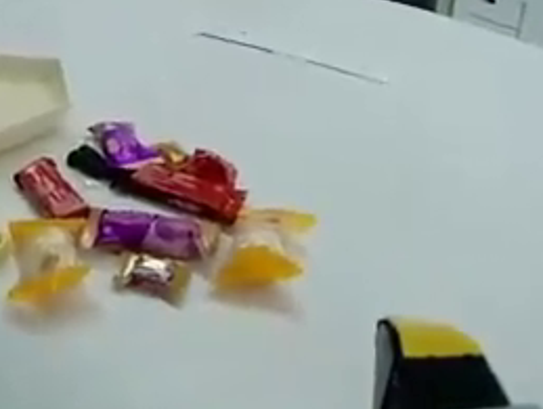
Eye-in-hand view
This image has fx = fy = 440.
What depth does the camera see the snacks at column 160, row 214 at in centimeters?
Answer: ~27.9 cm
Under 20 cm from the camera, the surface at column 462, row 294?
Answer: no
Estimate how far from the lens the surface at column 418, row 139 is. I need it in centimeters.
Answer: ~45.2 cm
Compute the norm of the vector from the snacks at column 160, row 214 to the surface at column 462, row 294. I need it in centimeters.
Answer: ~21.6 cm
Say the depth of the surface at column 68, row 229. I need it in centimeters.
Answer: ~25.5 cm
How far off is the surface at column 107, row 141 from whoever took this picture in centimeters?
Answer: ~33.4 cm
Determine the additional camera distance of the surface at column 443, row 30 over the surface at column 116, row 355. I need it in centimeters.
Answer: ~66.8 cm
Is the surface at column 395, row 26 more than 180 cm from where the picture was taken?
Answer: no
